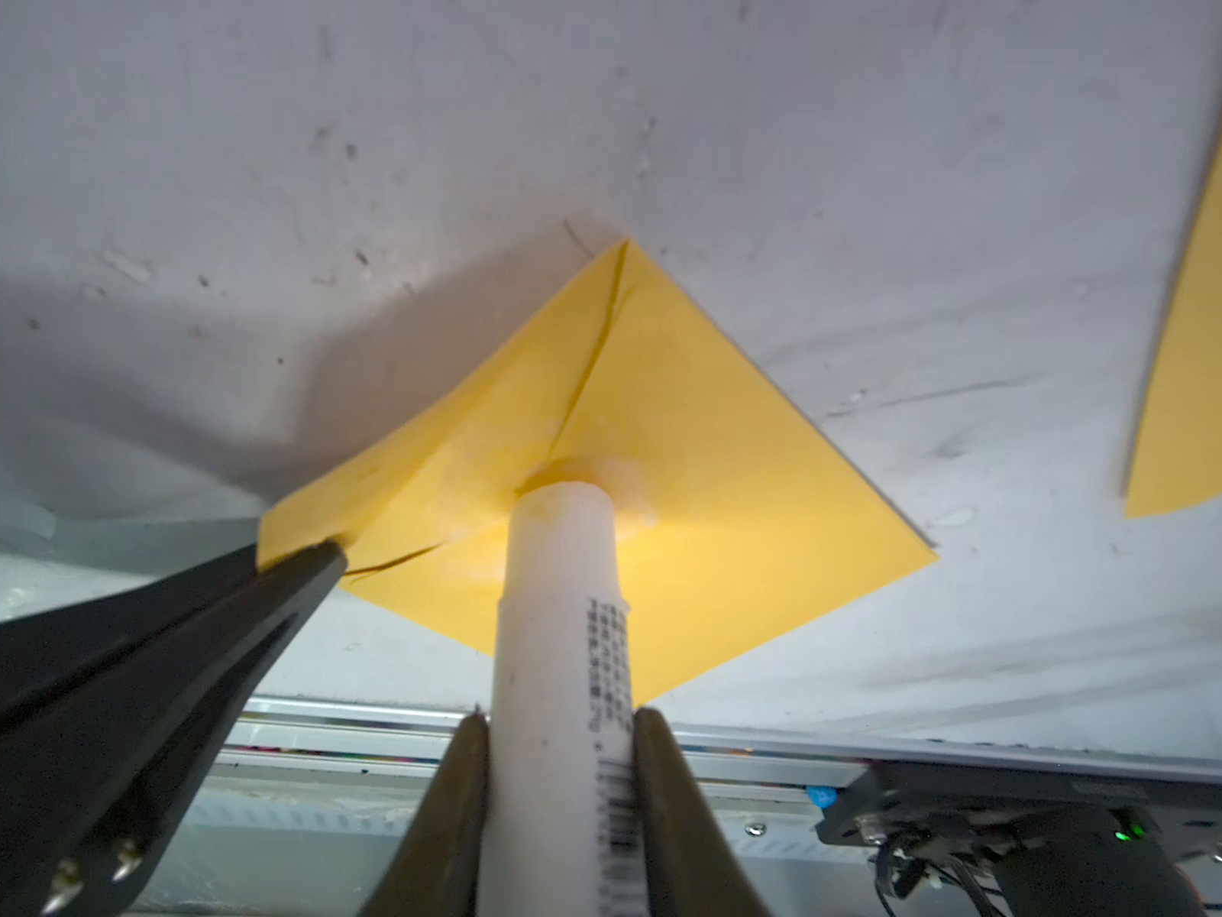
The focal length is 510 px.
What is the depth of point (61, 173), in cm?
7.6
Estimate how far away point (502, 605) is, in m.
0.100
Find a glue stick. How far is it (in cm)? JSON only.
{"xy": [563, 571], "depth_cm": 9.6}
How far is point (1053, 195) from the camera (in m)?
0.078
